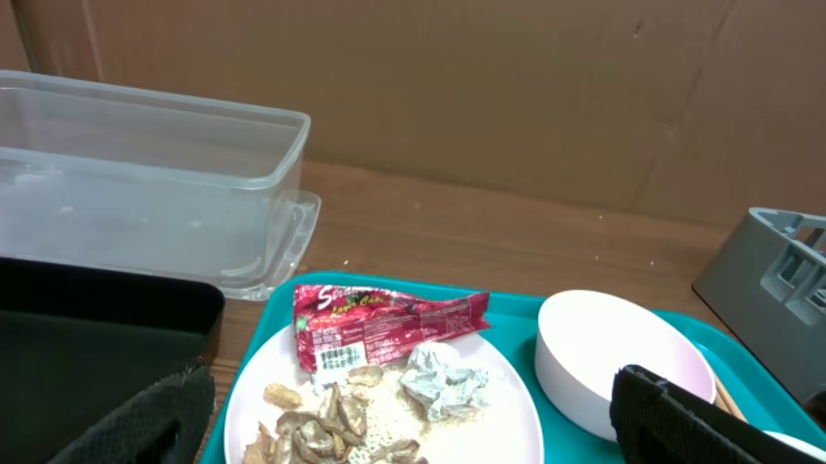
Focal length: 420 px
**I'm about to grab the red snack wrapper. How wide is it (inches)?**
1.9 inches.

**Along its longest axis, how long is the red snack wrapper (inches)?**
5.3 inches.

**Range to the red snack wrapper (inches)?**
11.2 inches.

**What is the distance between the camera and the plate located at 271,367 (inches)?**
10.7 inches.

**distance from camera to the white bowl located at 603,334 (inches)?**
13.7 inches.

